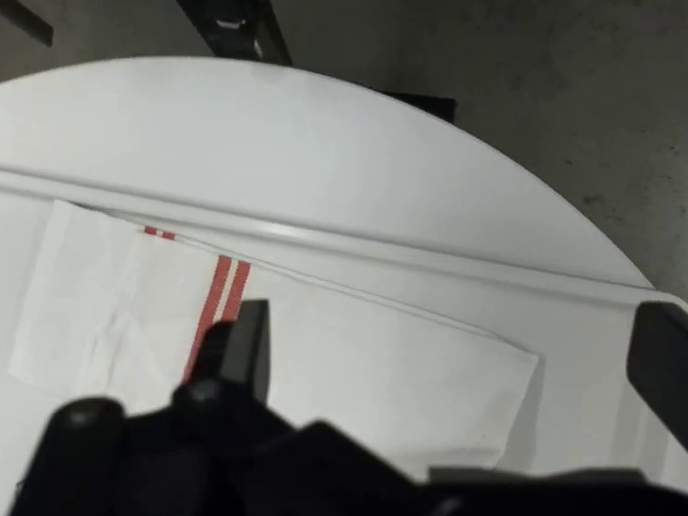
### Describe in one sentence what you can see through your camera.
A folded white cloth with red stripes lies on a white table with a curved edge, with black gripper parts in the foreground and a dull grey-brown floor beyond the table.

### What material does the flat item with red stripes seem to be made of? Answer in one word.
Fabric

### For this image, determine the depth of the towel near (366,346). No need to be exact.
about 0.48 metres

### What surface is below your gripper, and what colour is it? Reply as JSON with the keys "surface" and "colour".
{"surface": "table", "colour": "white"}

